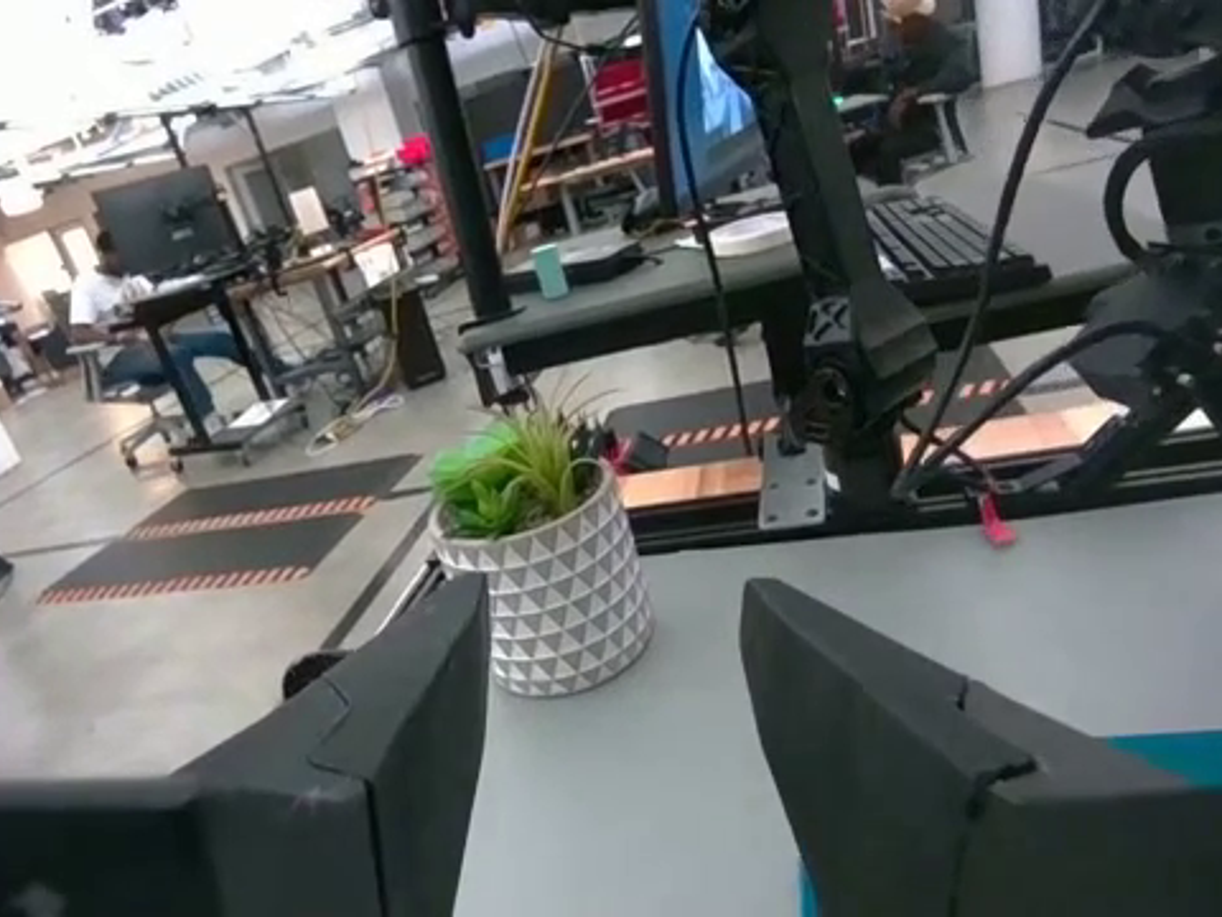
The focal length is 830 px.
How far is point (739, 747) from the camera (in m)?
0.46
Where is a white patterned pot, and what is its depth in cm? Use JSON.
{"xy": [563, 571], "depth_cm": 50.6}
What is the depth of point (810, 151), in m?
0.53
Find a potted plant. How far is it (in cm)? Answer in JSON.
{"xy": [528, 518], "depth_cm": 51.8}
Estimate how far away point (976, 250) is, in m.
0.87
